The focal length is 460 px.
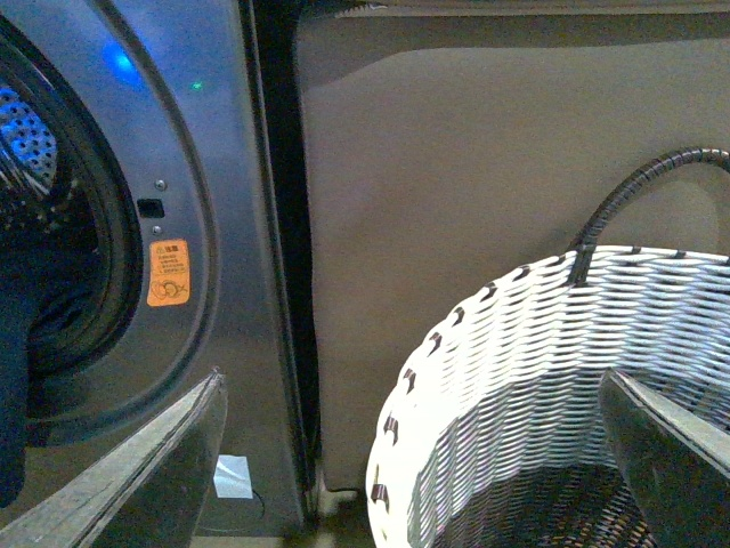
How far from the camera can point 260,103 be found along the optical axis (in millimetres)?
307

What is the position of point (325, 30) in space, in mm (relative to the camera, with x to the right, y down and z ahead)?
(-26, -163, 296)

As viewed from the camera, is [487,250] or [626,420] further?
[487,250]

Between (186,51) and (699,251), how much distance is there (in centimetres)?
40.1

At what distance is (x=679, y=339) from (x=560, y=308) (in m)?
0.112

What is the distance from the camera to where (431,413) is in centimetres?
29.9

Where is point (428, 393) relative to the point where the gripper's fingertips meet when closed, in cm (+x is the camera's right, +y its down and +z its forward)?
(2.9, 4.5, 16.8)

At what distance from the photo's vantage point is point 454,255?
367 millimetres

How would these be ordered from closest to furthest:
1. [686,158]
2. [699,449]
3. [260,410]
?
[699,449], [686,158], [260,410]

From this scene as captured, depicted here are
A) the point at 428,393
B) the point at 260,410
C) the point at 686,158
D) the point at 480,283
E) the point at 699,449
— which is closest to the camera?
the point at 699,449

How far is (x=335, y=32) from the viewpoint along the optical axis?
0.296 meters

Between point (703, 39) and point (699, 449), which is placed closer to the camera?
point (699, 449)

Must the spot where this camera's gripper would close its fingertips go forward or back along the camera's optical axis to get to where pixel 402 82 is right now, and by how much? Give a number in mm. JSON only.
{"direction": "forward", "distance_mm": 206}

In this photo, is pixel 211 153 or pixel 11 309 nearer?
pixel 211 153

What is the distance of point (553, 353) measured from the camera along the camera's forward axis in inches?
14.67

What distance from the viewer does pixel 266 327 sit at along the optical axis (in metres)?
0.387

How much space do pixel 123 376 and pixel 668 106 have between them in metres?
0.496

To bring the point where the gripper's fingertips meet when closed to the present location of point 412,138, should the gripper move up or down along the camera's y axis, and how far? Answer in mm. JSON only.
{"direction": "up", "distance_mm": 123}

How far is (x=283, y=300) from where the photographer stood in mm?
387

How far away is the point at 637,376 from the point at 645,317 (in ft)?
0.209

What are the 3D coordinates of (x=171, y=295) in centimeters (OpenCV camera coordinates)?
(-16.1, 1.3, 37.6)

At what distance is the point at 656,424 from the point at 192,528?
3.44 inches

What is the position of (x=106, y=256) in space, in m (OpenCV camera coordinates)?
(-0.208, -0.019, 0.363)

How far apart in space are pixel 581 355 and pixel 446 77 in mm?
250

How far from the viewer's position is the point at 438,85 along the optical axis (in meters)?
0.306

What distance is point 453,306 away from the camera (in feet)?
1.287

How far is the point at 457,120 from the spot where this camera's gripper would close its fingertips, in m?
0.259
